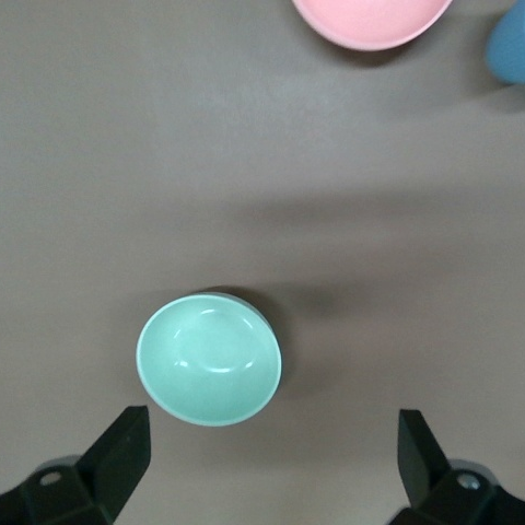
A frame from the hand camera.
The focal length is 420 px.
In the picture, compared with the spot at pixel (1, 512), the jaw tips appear higher.
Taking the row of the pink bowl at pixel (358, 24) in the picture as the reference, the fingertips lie below it.
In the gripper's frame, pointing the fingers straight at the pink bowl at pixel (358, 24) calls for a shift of 0.056 m right and 0.234 m up.
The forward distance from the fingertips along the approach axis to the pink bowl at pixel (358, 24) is 0.210 m.
